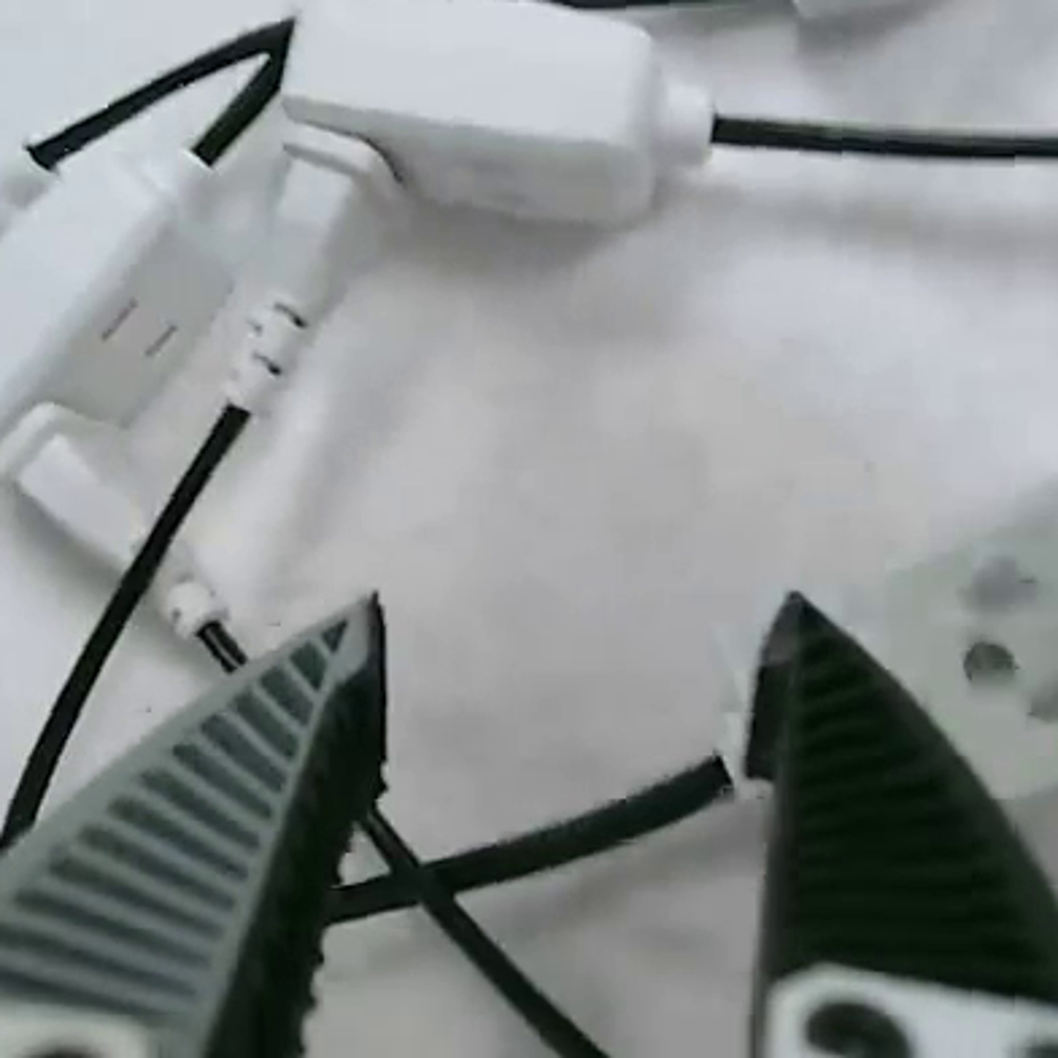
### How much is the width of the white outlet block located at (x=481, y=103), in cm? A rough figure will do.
It's about 3 cm across.

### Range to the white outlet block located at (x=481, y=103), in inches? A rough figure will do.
Approximately 6 in.

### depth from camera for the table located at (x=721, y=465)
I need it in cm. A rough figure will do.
That's 15 cm.

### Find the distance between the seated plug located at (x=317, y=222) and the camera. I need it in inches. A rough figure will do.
It's roughly 6 in from the lens.

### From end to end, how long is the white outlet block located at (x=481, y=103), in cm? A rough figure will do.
Approximately 5 cm.

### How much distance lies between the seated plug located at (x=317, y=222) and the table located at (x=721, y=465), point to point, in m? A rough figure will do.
That's roughly 0.06 m.

